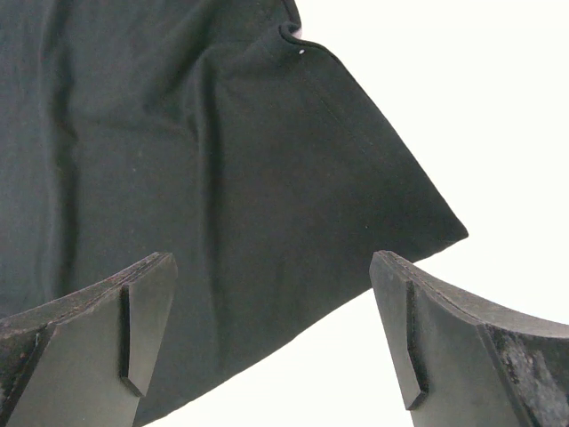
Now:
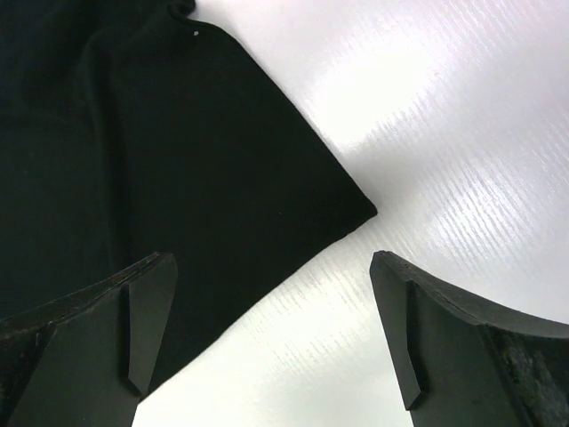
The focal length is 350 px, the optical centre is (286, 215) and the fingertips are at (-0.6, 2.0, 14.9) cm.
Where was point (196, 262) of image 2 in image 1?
[278, 266]
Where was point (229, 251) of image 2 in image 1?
[311, 258]
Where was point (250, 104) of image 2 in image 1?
[345, 119]
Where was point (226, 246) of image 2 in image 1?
[308, 253]
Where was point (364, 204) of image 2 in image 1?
[454, 223]
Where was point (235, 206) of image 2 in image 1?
[321, 216]
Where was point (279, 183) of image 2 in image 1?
[368, 197]
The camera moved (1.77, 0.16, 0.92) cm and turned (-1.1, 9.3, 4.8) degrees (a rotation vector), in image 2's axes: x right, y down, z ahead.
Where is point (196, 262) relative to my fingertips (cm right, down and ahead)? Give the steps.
Same point in image 1: (278, 266)
Lens distortion: small
Without the rotation = (278, 266) rotated by (1.1, -9.3, -4.8) degrees = (225, 263)
Shift in x = 225 − 196 = 29 px
Pixels from centre = 225 − 286 = -61 px
Depth = (focal length × move right − pixels from centre × move ahead) ÷ shift = (350 × 1.77 − (-61) × 0.92) ÷ 29 = (619.5 − (-56.12)) ÷ 29 = 675.62 ÷ 29 = 23.3 cm
Right of the camera = (x − centre x) × depth ÷ focal length = (196 − 286) × 23.3 ÷ 350 = -6.0 cm
Down from the camera = (y − centre y) × depth ÷ focal length = (262 − 215) × 23.3 ÷ 350 = 3.1 cm
From the fingertips = (right, down, depth) − fingertips = (-6.0, 3.1, 23.3) − (-0.6, 2.0, 14.9) = (-5.4, 1.1, 8.4) cm
Is that point where the fingertips would close? no
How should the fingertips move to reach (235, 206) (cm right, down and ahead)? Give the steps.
Same point in image 1: (321, 216)
Lens distortion: small
Without the rotation = (321, 216) rotated by (1.1, -9.3, -4.8) degrees = (264, 209)
Shift in x = 264 − 235 = 29 px
Pixels from centre = 264 − 286 = -22 px
Depth = (focal length × move right − pixels from centre × move ahead) ÷ shift = (350 × 1.77 − (-22) × 0.92) ÷ 29 = (619.5 − (-20.24)) ÷ 29 = 639.74 ÷ 29 = 22.1 cm
Right of the camera = (x − centre x) × depth ÷ focal length = (235 − 286) × 22.1 ÷ 350 = -3.2 cm
Down from the camera = (y − centre y) × depth ÷ focal length = (206 − 215) × 22.1 ÷ 350 = -0.6 cm
From the fingertips = (right, down, depth) − fingertips = (-3.2, -0.6, 22.1) − (-0.6, 2.0, 14.9) = (-2.6, -2.6, 7.2) cm
Is that point where the fingertips would close? no
